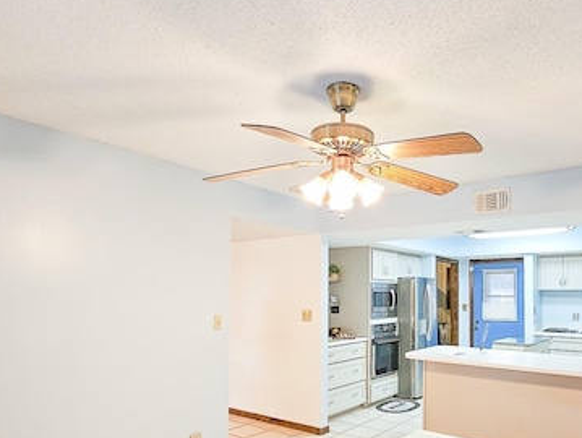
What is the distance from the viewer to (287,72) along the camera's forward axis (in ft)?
6.67

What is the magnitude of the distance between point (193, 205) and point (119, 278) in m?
0.79

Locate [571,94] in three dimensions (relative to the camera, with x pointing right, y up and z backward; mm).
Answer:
(1325, 575, -2107)

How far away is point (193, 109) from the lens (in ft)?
8.19

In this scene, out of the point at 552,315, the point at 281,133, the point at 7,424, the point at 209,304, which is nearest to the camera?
the point at 281,133

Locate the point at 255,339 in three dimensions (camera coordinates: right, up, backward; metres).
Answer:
(-0.39, -1.39, -5.12)

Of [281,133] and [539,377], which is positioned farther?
[539,377]

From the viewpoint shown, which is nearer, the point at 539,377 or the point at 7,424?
the point at 7,424

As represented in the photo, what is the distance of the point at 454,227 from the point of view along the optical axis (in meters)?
3.89

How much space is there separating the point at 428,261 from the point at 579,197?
3555 mm

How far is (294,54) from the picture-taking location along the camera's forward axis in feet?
6.21

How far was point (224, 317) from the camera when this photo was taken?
3.63m

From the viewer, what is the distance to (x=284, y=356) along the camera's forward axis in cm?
480

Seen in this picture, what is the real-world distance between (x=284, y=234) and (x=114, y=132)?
7.19 feet

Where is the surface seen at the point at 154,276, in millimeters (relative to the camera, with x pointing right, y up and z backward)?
(-916, -420, -3248)

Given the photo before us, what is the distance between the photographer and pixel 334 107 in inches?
84.3

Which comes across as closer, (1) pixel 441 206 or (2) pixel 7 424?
(2) pixel 7 424

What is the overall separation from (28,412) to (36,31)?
1.95 m

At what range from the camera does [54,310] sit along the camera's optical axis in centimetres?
276

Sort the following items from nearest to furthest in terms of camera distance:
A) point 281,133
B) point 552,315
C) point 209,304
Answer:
point 281,133 < point 209,304 < point 552,315

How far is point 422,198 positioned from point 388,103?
180cm

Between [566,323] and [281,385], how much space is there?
4.55m

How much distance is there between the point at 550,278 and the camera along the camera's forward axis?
6333 millimetres
